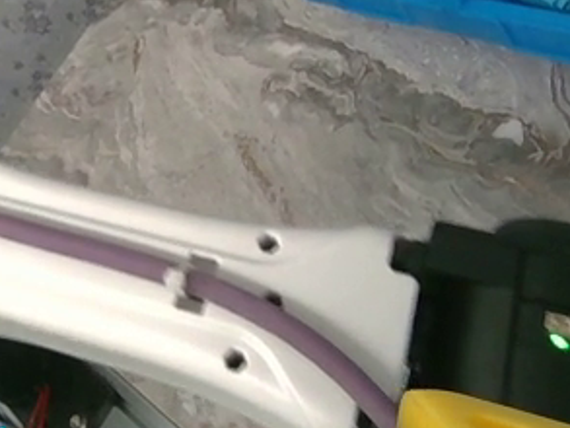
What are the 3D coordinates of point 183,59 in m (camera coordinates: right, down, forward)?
(-0.101, -0.154, 0.741)

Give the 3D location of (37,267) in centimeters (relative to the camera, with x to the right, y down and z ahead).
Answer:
(-7.1, 1.6, 21.5)

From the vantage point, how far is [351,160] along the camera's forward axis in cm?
58.8

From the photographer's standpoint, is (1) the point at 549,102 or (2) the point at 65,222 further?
(1) the point at 549,102

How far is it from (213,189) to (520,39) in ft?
0.88

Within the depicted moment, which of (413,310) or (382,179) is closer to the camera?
(413,310)

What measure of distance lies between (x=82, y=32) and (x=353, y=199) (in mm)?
505

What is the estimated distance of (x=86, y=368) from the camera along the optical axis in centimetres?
60.4

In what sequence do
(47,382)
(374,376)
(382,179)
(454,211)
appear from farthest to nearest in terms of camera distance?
(47,382), (382,179), (454,211), (374,376)

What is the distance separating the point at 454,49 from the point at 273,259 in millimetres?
417

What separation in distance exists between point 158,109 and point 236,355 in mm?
545

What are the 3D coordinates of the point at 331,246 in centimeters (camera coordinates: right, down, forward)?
(1.2, 0.8, 21.5)

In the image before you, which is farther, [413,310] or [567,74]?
[567,74]

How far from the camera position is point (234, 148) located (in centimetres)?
65.1

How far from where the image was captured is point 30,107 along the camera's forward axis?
900 millimetres

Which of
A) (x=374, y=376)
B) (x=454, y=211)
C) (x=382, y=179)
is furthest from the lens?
(x=382, y=179)

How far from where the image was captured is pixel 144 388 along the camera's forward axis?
0.59 metres

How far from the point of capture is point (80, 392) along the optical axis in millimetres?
598

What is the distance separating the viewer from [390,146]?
0.57 m

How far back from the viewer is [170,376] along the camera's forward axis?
0.22 meters

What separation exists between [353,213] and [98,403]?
24.3 centimetres

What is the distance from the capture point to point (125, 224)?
0.721 ft

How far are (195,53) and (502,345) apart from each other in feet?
1.91
